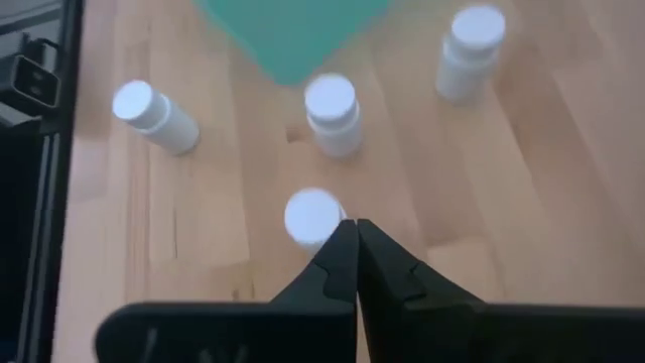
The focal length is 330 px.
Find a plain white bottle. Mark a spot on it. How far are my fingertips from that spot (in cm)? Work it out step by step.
Where the fingertips would meet: pixel (353, 238), depth ≈ 10.9 cm
Plain white bottle: pixel (474, 40), depth ≈ 22.4 cm
Forward = object depth − fingertip depth = 22.4 − 10.9 = 11.5 cm
Right of the fingertips ≈ 9.4 cm
Down from the fingertips ≈ -11.5 cm
Distance = √(forward² + right² + down²) = √(11.5² + 9.4² + (-11.5)²) = 18.8 cm
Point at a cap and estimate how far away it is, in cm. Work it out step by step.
Pixel: (314, 213)
Edges: (293, 238), (329, 193)
Span in the image = √((329 − 293)² + (238 − 193)²) = 58 px
Physical span ≈ 3.5 cm
Distance = focal length × physical span / span in the image = 330 × 3.5 / 58 = 19.9 cm
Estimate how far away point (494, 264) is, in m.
0.24
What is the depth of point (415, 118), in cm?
28.9
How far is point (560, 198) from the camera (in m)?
0.25
